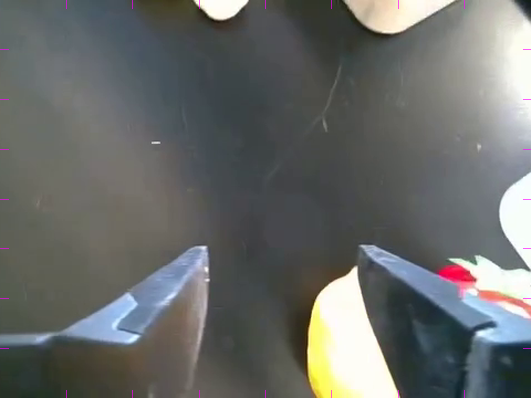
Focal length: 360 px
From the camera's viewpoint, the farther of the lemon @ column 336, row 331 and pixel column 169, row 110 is pixel column 169, row 110.
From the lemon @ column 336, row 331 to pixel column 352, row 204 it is 7.6 centimeters.
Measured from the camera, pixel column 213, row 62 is 22.5 centimeters away.
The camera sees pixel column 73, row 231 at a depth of 19.8 centimeters.
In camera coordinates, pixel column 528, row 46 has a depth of 25.0 centimeters.
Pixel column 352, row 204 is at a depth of 21.7 centimeters.
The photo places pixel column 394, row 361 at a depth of 8.5 centimeters.
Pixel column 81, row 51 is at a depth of 21.7 centimeters.
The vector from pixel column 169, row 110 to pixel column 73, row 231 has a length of 8.9 centimeters.
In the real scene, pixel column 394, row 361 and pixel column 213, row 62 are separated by 19.7 centimeters, point to point.
